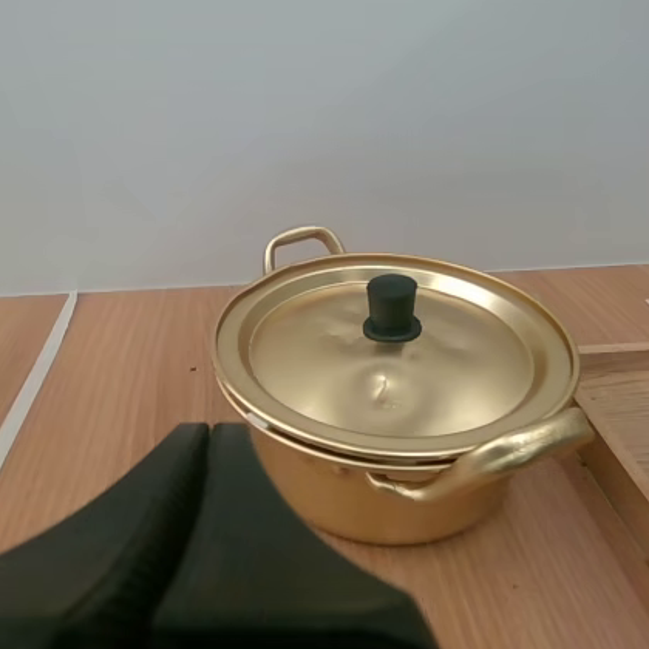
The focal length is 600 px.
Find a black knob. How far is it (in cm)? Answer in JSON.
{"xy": [393, 305], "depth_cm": 27.2}
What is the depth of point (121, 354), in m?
0.42
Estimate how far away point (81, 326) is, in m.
0.45
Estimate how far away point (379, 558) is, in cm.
26.6
